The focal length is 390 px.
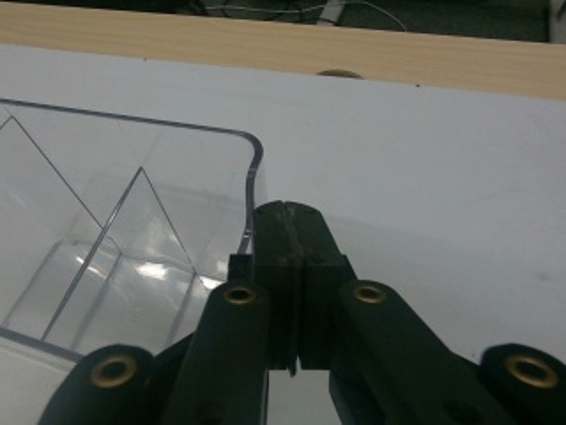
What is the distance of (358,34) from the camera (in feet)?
1.09

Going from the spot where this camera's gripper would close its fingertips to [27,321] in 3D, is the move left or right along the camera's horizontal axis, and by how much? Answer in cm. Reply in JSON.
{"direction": "left", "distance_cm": 12.0}

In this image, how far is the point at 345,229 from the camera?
20.0 cm

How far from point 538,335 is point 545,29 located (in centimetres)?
156.0

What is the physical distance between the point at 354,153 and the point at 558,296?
0.12m

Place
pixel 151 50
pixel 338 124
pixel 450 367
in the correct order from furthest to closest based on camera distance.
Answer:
pixel 151 50 → pixel 338 124 → pixel 450 367

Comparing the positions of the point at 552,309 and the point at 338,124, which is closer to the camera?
the point at 552,309

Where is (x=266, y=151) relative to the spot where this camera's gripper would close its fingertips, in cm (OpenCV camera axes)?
(-0.9, -4.3, 11.8)

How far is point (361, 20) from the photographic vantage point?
1432 mm

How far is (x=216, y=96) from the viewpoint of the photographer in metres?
0.26

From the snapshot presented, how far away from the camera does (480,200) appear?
0.21 m

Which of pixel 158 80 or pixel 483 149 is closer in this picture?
pixel 483 149

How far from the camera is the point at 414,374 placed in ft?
0.18

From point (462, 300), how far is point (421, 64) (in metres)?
0.20

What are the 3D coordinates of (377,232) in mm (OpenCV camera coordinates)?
(47, 10, 198)

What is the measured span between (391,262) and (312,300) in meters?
0.12

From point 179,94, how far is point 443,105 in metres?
0.17

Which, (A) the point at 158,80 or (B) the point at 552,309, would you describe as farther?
(A) the point at 158,80

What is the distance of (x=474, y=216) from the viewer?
202 millimetres

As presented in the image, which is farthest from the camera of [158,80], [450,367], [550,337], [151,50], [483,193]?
[151,50]

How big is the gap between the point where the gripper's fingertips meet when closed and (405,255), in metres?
0.10

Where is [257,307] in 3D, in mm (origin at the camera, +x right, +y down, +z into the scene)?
(-5, 16, 67)

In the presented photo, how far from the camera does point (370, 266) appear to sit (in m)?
0.19

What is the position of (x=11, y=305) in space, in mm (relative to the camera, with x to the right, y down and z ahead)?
(-133, 46, 176)

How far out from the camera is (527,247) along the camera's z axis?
0.630 feet

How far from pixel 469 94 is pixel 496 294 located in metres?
0.13

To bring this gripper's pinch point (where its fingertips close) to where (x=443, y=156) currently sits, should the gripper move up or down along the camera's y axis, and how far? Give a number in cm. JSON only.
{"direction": "up", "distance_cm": 3.8}
